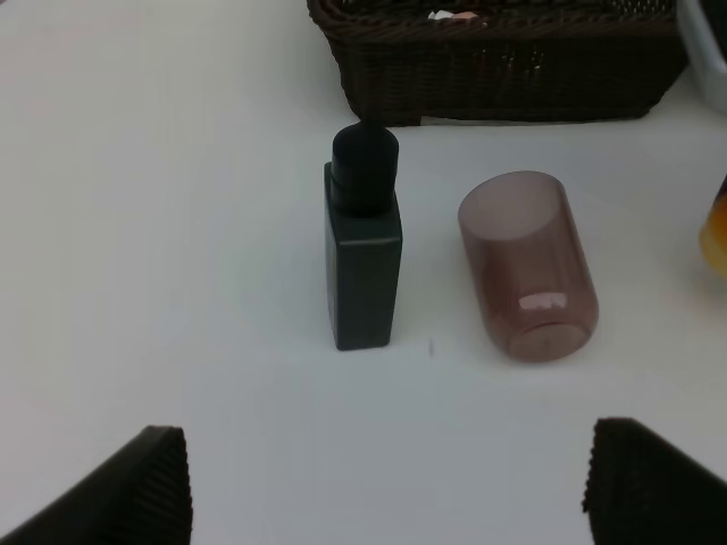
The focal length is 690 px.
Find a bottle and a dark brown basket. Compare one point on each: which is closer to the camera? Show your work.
Bottle: at (361, 209), depth ≈ 32.3 cm
Dark brown basket: at (534, 59), depth ≈ 47.6 cm
Comparison: 32.3 < 47.6
Answer: bottle
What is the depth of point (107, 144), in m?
0.520
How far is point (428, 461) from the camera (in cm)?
37.3
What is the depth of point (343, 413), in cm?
39.0
